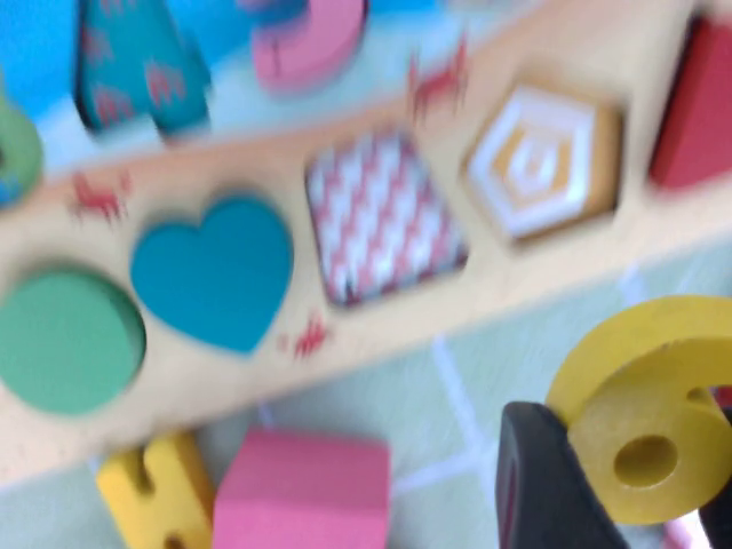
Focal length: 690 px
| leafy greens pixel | no leafy greens in view |
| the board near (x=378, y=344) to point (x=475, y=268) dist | 0.030 m |
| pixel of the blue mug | no blue mug in view |
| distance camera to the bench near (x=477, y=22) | no bench in this image |
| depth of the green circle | 0.163 m |
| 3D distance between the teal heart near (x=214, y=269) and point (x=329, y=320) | 0.030 m |
